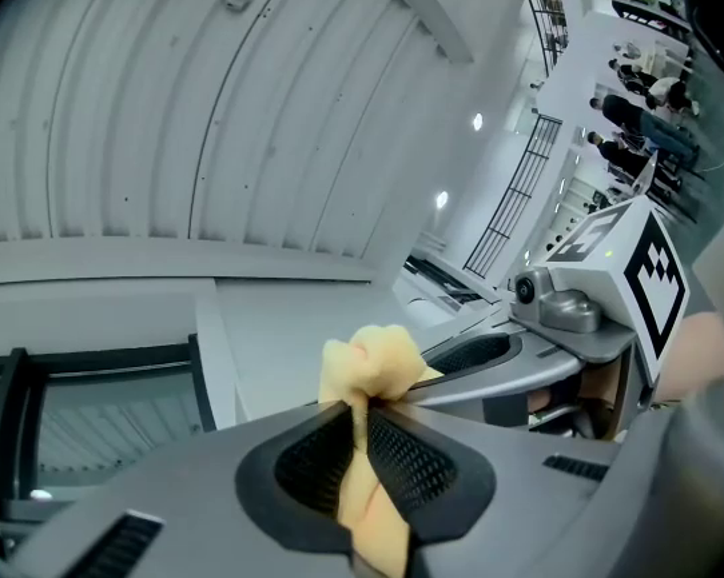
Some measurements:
The spot at pixel (190, 387) and the cloth at (378, 362): distance (cm)? A rough figure will do.
Answer: 116 centimetres
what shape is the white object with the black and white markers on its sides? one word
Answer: cube
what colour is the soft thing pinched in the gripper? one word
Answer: yellow
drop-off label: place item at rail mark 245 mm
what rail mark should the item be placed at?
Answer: 245 mm
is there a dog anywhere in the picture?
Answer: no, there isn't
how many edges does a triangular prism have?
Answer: nine edges
